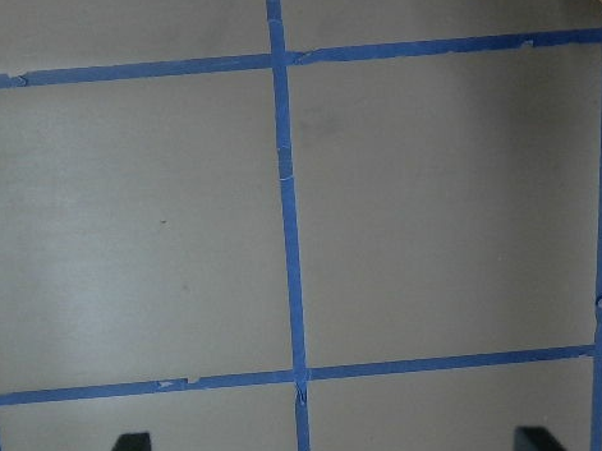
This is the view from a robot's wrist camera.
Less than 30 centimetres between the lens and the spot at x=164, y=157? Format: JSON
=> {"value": false}
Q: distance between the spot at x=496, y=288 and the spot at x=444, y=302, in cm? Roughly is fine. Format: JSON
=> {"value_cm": 4}
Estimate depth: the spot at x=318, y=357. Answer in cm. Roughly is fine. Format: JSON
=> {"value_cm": 46}
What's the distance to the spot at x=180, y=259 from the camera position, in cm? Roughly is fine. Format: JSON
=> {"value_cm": 44}
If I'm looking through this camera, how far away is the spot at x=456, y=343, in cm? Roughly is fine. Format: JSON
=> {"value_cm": 47}
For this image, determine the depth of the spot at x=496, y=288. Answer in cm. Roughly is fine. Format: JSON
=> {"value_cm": 46}
